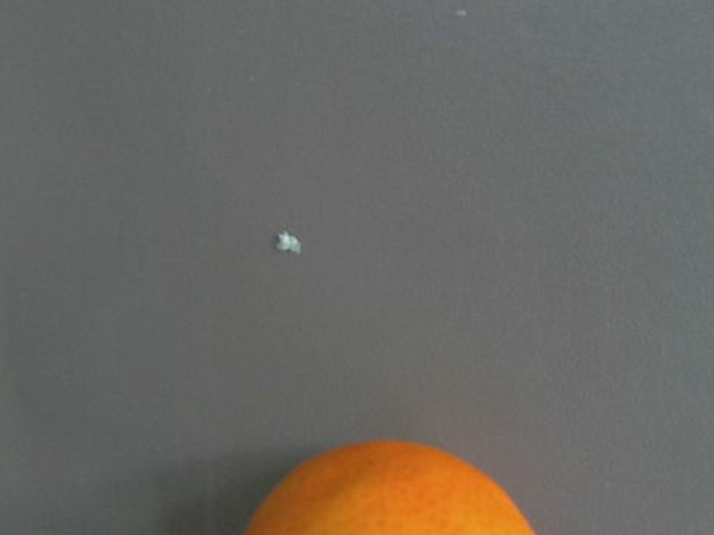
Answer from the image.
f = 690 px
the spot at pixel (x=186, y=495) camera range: 18.2 cm
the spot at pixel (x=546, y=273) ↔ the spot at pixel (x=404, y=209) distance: 3.9 cm
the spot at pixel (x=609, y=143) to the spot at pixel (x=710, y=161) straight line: 2.4 cm
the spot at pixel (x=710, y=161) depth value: 17.0 cm
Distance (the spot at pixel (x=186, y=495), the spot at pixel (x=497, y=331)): 9.1 cm
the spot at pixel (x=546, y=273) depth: 17.4 cm
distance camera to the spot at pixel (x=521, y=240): 17.4 cm
